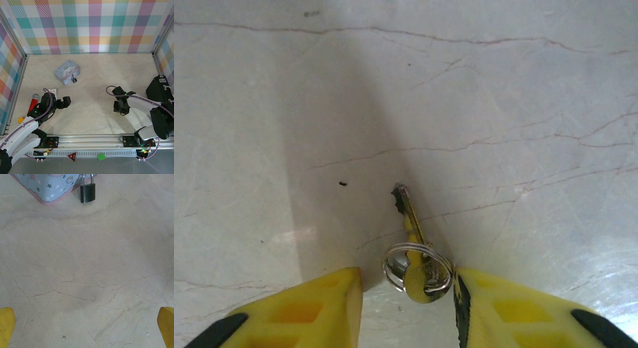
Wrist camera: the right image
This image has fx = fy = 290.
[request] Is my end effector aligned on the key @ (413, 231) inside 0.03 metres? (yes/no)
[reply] Yes
